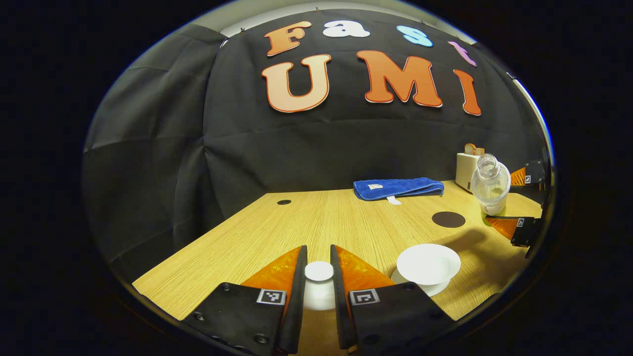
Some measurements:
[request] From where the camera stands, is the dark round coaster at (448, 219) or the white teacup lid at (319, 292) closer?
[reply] the white teacup lid
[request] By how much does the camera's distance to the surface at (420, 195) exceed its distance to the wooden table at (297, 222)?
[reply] 8.1 cm
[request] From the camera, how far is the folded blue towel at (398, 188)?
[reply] 53.8 cm
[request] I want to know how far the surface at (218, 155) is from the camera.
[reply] 61.8 cm
